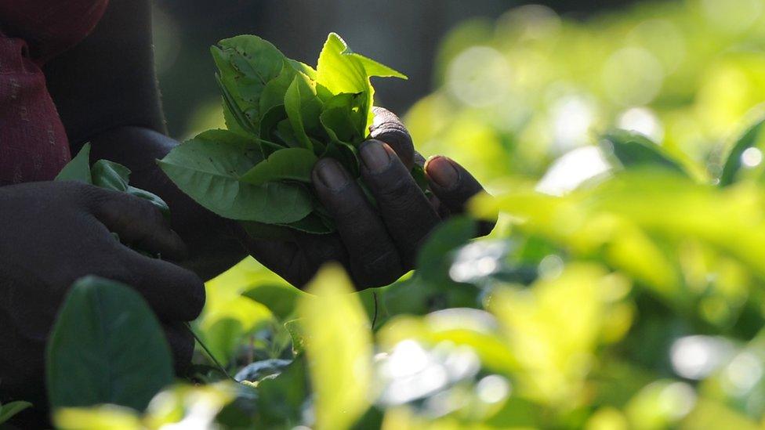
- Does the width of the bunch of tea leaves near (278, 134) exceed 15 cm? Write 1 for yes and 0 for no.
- 0
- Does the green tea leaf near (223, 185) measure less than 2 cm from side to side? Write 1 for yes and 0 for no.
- 0
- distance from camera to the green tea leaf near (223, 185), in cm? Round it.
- 80 cm
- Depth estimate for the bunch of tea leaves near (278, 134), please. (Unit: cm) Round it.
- 82 cm
